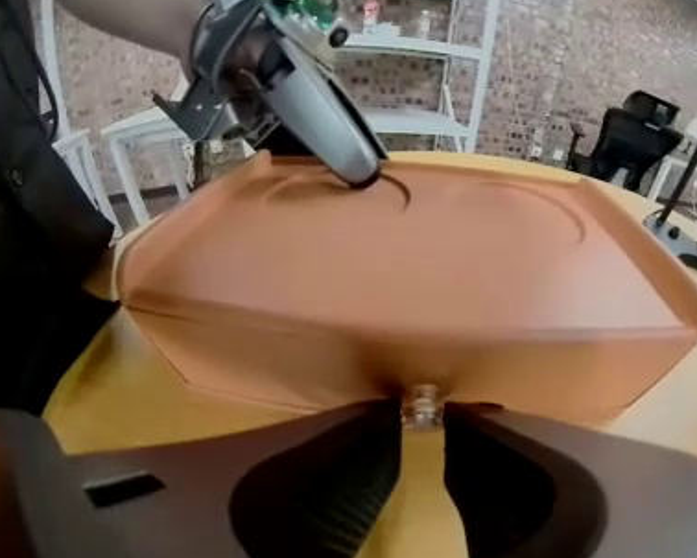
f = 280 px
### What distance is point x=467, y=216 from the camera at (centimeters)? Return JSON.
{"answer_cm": 12.3}

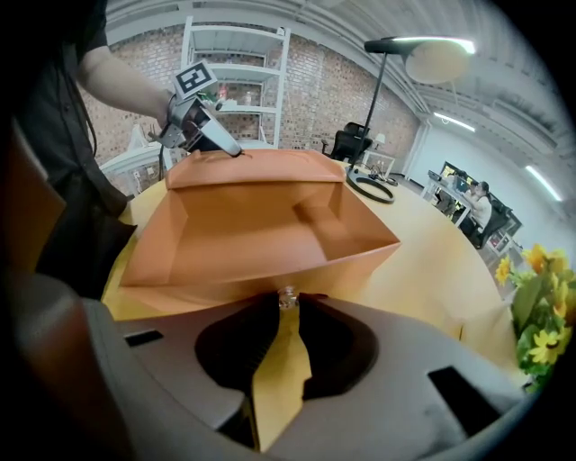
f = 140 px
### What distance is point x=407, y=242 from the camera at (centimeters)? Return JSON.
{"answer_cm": 21.2}

